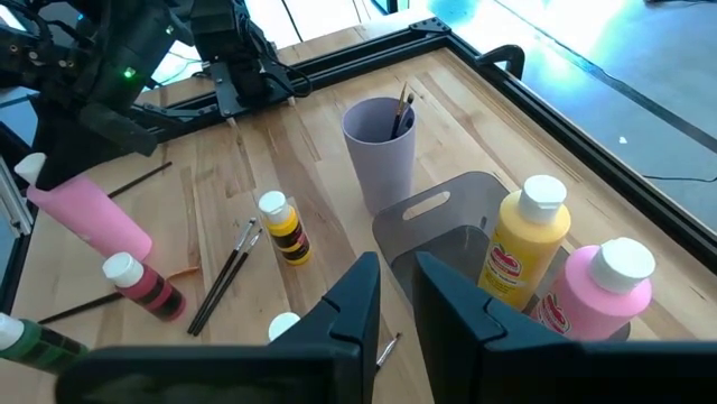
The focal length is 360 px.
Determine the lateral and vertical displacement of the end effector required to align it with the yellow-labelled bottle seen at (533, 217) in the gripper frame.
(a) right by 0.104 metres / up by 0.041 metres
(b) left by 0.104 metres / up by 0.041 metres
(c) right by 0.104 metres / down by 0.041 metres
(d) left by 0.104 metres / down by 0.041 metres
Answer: c
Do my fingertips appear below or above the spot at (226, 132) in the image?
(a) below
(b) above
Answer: a
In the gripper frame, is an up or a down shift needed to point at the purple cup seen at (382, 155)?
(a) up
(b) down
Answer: b
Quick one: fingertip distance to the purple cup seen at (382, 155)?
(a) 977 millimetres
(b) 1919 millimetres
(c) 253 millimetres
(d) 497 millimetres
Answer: c
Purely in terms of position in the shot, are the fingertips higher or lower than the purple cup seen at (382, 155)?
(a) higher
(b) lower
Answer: b
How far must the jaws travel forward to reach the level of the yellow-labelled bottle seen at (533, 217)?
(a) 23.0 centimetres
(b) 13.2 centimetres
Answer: b
